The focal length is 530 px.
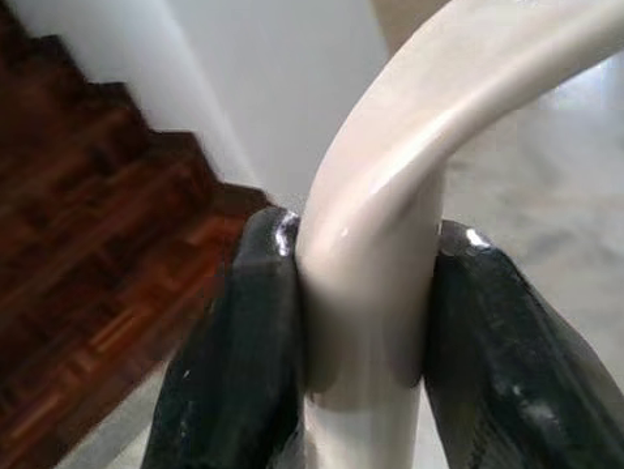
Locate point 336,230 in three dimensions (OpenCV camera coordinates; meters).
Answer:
(0.003, -0.001, 0.067)

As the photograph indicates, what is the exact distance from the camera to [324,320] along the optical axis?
0.075 meters

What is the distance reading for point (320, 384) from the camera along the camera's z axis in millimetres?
83

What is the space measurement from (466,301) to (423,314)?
1.0 cm

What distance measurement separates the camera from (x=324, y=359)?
79 millimetres

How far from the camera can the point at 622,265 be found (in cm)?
95.5

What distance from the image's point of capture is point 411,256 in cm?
7.0

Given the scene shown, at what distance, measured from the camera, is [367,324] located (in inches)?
2.90

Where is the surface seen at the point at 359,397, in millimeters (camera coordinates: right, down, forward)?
(8, 26, 84)

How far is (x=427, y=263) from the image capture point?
2.88 inches

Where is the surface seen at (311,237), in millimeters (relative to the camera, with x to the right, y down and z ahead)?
(0, 0, 72)

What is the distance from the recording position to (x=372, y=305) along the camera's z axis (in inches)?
2.82

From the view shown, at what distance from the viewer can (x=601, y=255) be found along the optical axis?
990 mm
